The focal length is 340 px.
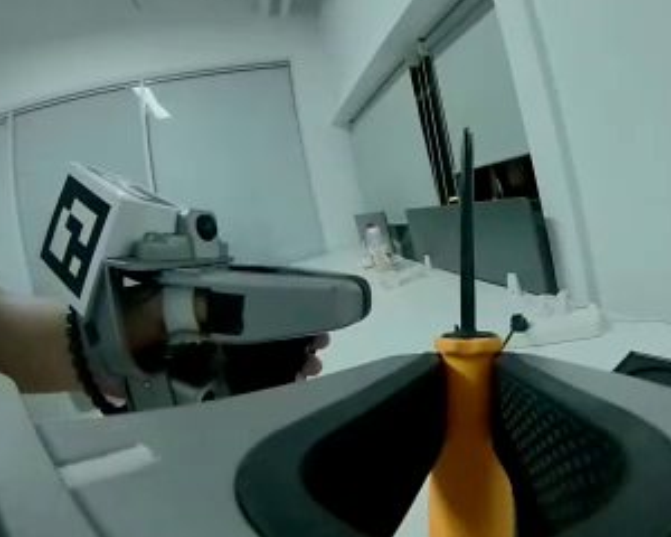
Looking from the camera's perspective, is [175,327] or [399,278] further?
[399,278]

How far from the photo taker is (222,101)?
263.2 centimetres

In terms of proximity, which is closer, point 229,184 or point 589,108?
point 589,108

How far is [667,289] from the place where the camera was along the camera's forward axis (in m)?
0.429

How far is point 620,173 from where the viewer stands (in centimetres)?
45.6

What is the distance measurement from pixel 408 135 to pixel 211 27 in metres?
2.142

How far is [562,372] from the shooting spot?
8.1cm

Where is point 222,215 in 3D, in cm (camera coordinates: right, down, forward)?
(-88.8, -38.2, 274.5)

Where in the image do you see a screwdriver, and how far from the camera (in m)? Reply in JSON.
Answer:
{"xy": [470, 486], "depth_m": 0.114}

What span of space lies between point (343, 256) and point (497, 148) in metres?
1.572

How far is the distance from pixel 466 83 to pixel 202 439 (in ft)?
4.489

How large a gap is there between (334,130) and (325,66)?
0.579m

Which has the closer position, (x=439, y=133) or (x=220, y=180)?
(x=439, y=133)

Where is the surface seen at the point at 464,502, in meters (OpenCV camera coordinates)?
(0.041, 0.092, 0.116)

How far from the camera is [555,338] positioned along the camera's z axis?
1.695 ft

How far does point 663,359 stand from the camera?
0.256 metres

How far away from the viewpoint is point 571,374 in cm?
7.8

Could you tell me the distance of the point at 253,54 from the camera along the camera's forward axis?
8.464 ft
